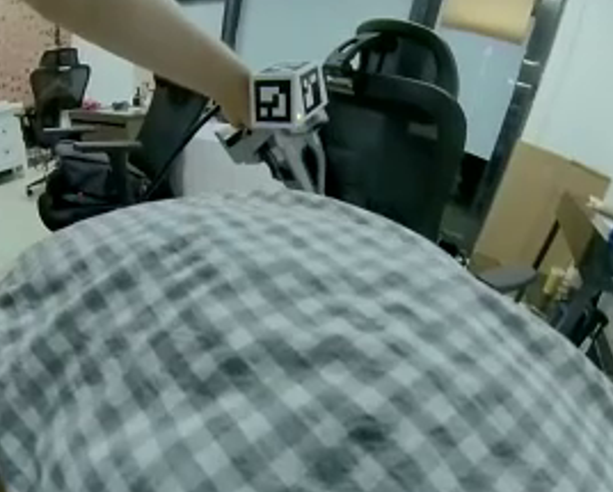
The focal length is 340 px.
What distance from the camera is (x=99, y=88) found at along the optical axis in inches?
144.18

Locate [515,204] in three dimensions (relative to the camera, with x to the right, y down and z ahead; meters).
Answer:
(1.326, -0.325, 2.033)

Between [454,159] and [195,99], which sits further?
[195,99]

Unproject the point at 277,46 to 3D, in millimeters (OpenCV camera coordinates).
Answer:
(-278, -1707, 2956)

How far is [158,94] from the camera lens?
1715 mm

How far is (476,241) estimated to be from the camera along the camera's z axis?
2.269 metres

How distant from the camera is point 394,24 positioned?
63.8cm

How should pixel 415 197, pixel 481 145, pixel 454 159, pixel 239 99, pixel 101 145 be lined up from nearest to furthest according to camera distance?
pixel 239 99, pixel 454 159, pixel 415 197, pixel 101 145, pixel 481 145

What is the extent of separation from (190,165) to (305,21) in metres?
1.476

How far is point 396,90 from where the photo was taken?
596 millimetres

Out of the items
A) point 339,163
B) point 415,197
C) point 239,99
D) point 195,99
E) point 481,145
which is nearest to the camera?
point 239,99

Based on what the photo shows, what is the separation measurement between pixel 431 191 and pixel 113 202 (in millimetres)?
1277

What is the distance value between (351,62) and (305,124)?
302mm

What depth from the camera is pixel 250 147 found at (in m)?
0.476

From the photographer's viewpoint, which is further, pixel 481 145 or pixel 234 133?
pixel 481 145

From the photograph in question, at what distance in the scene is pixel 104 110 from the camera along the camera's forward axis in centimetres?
238.4

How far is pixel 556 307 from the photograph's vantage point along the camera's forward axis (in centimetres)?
142.3

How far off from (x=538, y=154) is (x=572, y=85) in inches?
18.69

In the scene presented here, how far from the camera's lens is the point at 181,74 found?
1.406ft

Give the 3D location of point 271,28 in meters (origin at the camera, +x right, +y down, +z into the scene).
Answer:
(-0.345, -1.880, 2.944)

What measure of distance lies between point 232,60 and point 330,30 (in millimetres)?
2723

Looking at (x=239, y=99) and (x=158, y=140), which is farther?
(x=158, y=140)

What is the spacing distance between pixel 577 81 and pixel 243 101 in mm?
2207
